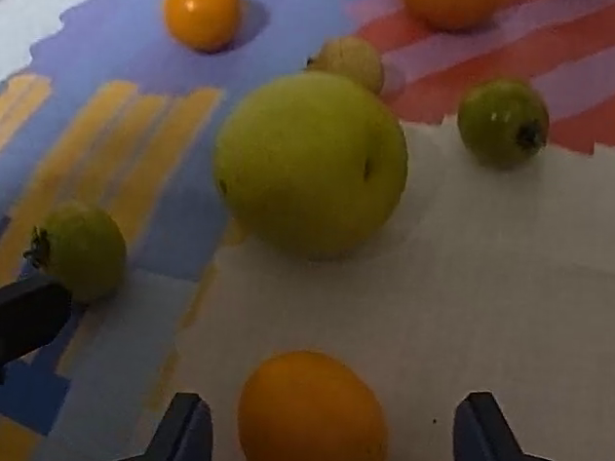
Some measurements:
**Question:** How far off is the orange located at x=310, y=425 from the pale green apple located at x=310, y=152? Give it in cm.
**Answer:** 6.1cm

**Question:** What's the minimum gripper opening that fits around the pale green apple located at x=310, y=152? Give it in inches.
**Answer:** 1.9in

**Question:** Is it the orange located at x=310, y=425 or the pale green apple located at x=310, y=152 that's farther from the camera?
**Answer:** The pale green apple

